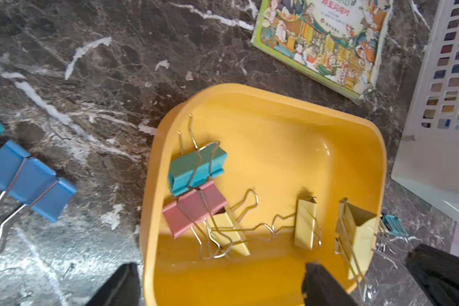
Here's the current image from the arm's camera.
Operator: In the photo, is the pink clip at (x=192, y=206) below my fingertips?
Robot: no
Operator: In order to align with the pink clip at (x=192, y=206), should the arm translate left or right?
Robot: left
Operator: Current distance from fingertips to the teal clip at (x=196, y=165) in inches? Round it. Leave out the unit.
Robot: 5
